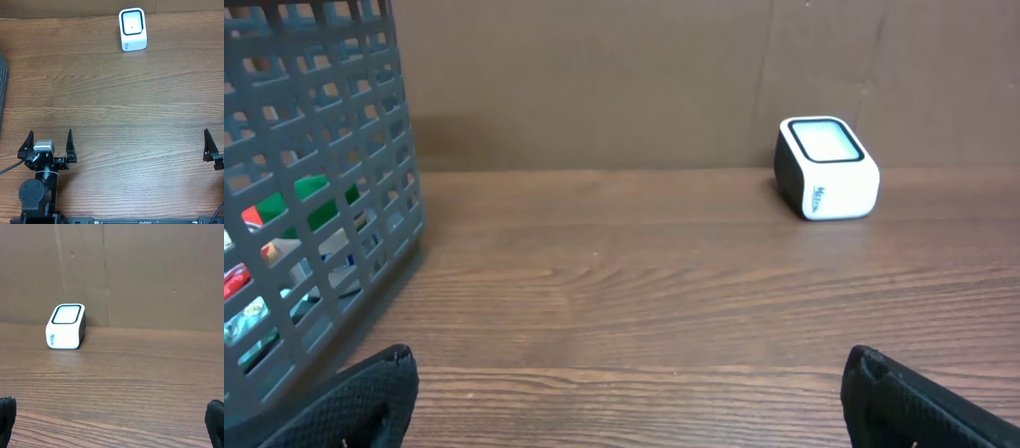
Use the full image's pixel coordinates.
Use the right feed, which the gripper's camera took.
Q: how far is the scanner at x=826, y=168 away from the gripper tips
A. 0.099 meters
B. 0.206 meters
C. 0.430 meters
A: C.
